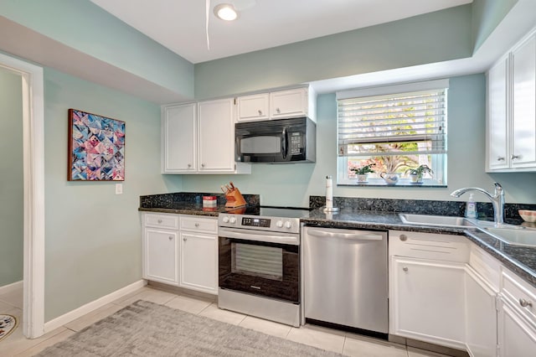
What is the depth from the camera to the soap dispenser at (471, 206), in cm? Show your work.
Edge pixels: (470, 193), (470, 218)
Physical span parallel to the image plane ~ 21.6 cm
Span in the image = 218 - 193 = 25 px
Focal length ~ 250 px
Depth = focal length * physical span / span in the image = 250 * 21.6 / 25 = 216.0 cm
